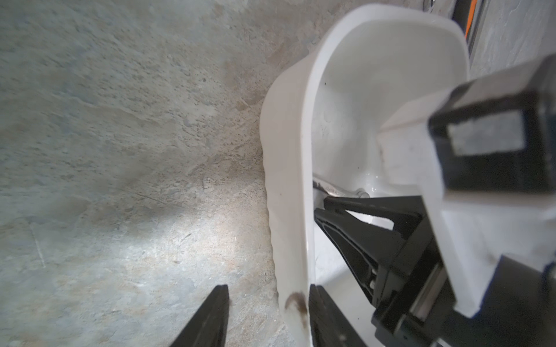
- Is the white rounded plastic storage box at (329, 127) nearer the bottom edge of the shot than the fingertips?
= No.
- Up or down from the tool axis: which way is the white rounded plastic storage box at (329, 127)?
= up
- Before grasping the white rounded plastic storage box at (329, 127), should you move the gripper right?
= Yes.
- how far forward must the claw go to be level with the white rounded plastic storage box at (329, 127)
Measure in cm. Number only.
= 9.9
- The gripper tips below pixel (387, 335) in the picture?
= No.
